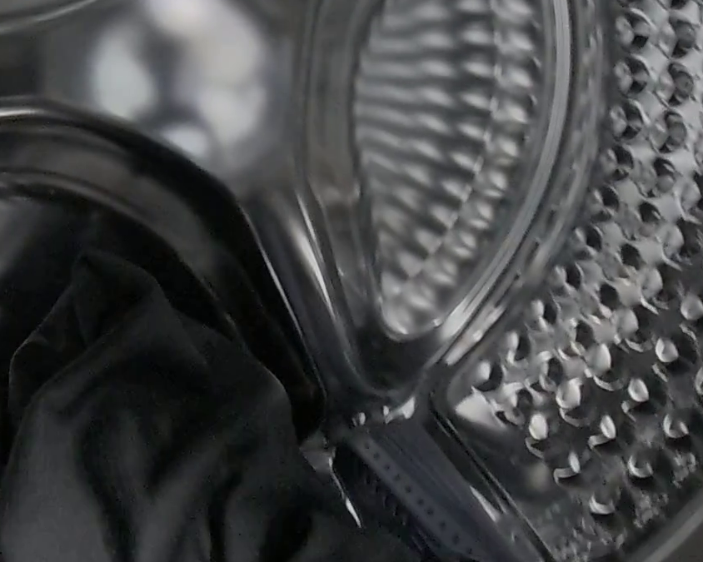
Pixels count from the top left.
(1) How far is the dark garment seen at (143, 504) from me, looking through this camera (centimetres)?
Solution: 8
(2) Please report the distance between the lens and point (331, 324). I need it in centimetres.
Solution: 25
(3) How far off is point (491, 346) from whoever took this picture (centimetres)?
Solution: 30
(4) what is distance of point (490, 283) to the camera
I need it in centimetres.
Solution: 30
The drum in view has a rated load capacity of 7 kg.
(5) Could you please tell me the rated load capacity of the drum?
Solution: 7 kg
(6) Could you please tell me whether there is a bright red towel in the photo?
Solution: No, there is no bright red towel in view.
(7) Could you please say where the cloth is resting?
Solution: The cloth is in the metal drum.
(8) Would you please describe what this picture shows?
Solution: It shows the inside of a shiny metal washing machine drum with textured, dimpled walls and a piece of dark fabric at the lower left.
